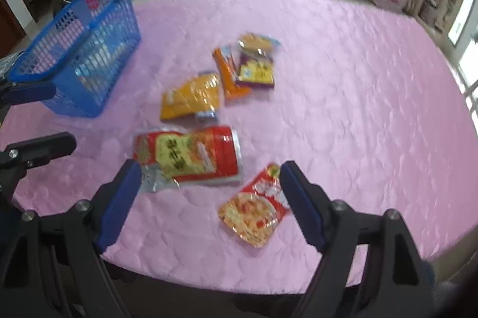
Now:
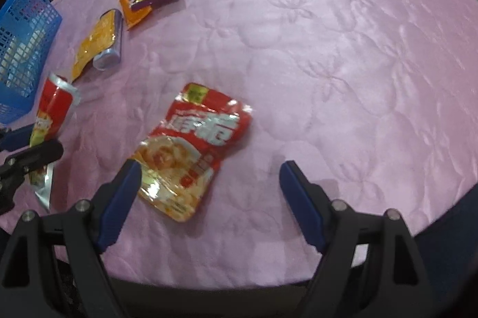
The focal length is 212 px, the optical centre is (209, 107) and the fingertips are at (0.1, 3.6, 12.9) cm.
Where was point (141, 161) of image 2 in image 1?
[233, 206]
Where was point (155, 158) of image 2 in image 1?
[243, 206]
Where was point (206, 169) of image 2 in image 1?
[274, 219]
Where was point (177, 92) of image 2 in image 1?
[263, 166]
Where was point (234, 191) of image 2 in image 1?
[286, 234]
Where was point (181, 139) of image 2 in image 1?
[265, 199]
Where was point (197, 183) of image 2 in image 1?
[267, 226]
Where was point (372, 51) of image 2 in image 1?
[378, 170]
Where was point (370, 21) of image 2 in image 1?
[384, 149]
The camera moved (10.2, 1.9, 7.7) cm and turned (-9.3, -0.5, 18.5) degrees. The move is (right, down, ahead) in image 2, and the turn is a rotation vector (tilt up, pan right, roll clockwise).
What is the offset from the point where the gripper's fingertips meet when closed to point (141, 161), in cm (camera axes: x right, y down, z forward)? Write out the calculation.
Same point in image 1: (233, 206)
Lens distortion: too large to triangulate
Depth ~ 13.6 cm
Right of the camera ~ -4.6 cm
Down from the camera ~ 3.7 cm
From the fingertips = (right, down, depth) - fingertips = (-4.6, 3.7, 13.6) - (0.1, 3.6, 12.9) = (-4.7, 0.1, 0.7) cm
Between the fingers? maybe
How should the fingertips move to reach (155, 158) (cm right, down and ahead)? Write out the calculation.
Same point in image 1: (243, 206)
Lens distortion: too large to triangulate
Depth ~ 13.3 cm
Right of the camera ~ -3.6 cm
Down from the camera ~ 3.3 cm
From the fingertips = (right, down, depth) - fingertips = (-3.6, 3.3, 13.3) - (0.1, 3.6, 12.9) = (-3.7, -0.3, 0.4) cm
Between the fingers? maybe
